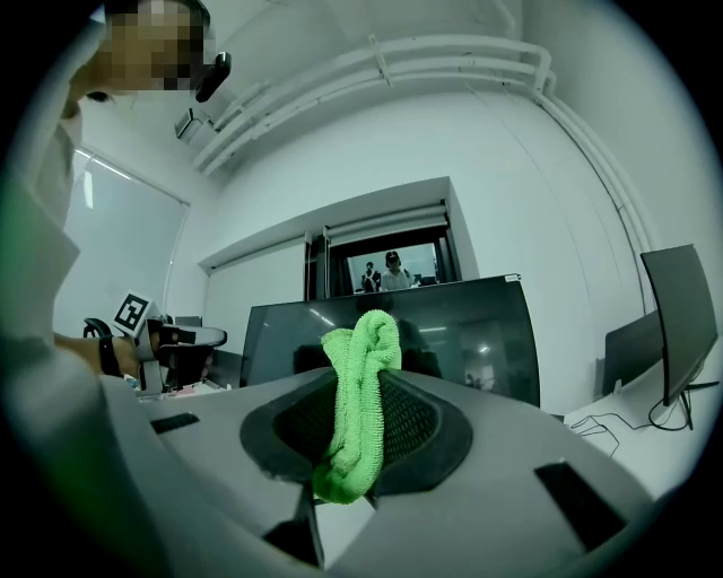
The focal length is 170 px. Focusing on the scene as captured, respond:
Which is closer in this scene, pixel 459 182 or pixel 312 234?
pixel 459 182

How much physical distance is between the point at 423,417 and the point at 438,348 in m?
0.206

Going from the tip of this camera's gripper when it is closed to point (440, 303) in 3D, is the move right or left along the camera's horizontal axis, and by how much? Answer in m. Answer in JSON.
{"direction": "right", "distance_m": 0.137}

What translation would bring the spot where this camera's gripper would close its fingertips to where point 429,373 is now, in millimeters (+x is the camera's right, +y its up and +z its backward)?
(111, -80, -124)

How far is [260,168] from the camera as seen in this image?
1301mm

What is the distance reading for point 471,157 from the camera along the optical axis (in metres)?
0.637

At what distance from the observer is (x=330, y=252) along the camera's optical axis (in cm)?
104.0

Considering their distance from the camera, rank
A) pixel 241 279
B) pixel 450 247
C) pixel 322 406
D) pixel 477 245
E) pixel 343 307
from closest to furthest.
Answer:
pixel 322 406, pixel 343 307, pixel 477 245, pixel 450 247, pixel 241 279

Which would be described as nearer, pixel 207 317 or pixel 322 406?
pixel 322 406

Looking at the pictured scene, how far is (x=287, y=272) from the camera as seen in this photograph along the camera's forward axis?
1.043 m

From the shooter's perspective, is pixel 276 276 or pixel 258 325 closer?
pixel 258 325

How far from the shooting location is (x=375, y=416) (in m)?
0.086

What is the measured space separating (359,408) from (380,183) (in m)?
0.894

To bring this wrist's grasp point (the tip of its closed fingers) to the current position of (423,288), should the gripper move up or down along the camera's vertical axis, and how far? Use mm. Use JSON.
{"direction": "up", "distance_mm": 48}

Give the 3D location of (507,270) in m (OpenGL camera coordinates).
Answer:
(0.529, 0.055, -0.501)

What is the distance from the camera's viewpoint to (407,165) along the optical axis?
2.432ft

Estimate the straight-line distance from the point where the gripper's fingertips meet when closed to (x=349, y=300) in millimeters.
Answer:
223

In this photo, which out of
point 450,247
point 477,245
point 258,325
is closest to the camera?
point 258,325

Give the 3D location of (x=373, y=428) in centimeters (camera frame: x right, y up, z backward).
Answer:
(0.7, -8.5, -8.4)

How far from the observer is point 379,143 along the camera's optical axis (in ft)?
2.784

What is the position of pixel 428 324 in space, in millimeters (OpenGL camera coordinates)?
(108, -63, -259)

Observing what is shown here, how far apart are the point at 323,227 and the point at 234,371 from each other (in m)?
1.016

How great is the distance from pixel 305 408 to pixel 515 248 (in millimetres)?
774

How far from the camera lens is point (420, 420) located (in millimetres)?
62

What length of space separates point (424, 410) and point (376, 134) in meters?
1.314

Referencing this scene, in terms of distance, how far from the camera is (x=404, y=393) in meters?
0.074

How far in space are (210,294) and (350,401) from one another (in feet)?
6.365
